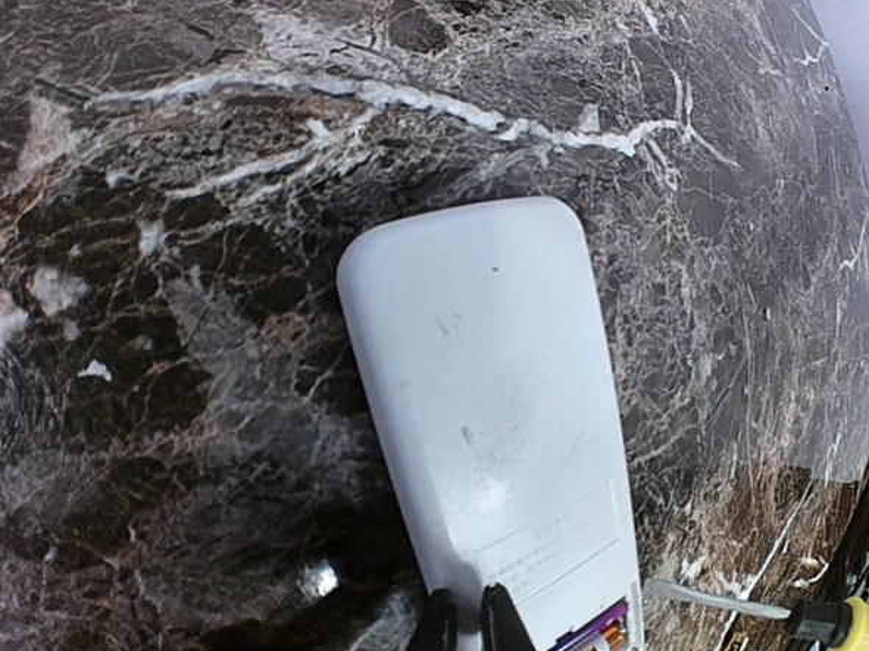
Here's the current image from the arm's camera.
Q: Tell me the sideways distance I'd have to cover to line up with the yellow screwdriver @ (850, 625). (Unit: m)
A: 0.110 to the right
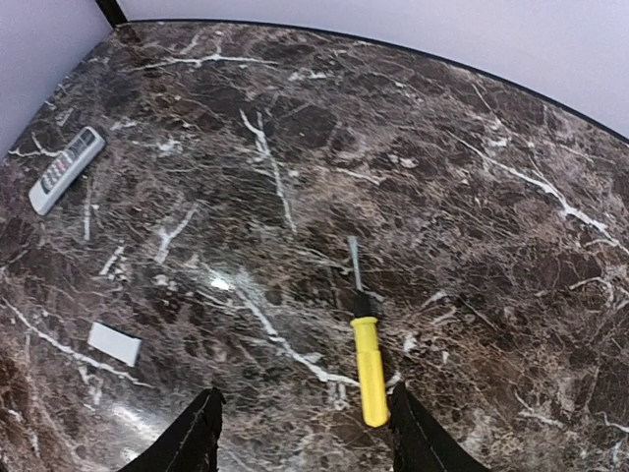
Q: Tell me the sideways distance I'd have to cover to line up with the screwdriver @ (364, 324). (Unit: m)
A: 0.042 to the right
